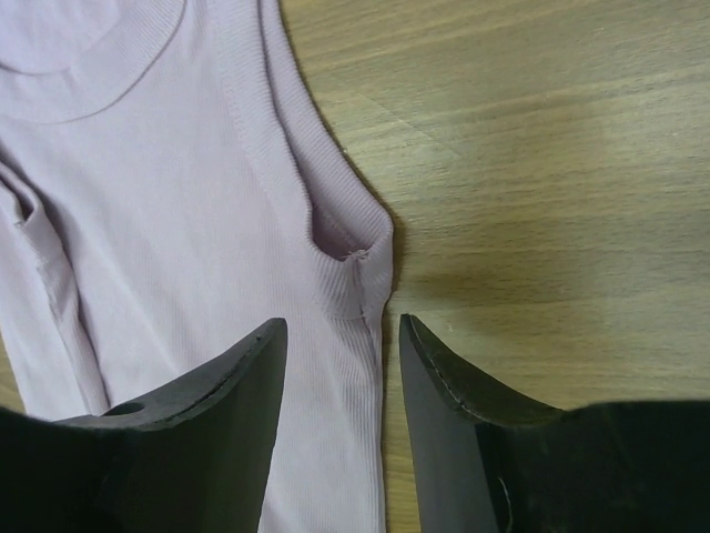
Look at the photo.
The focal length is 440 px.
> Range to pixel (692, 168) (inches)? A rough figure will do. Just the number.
5
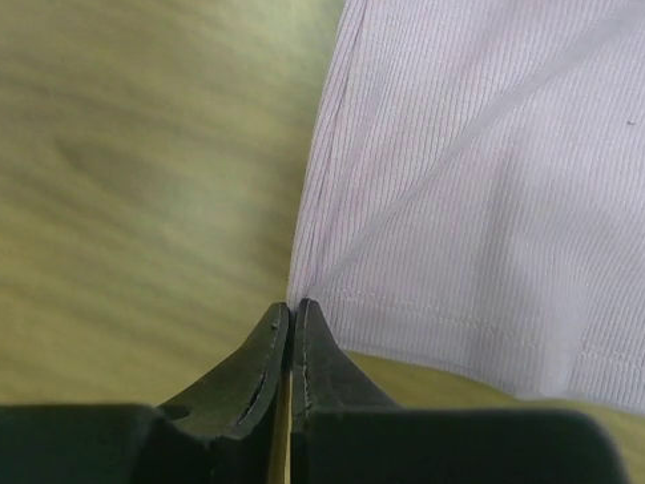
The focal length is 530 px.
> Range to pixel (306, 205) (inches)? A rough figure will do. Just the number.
6
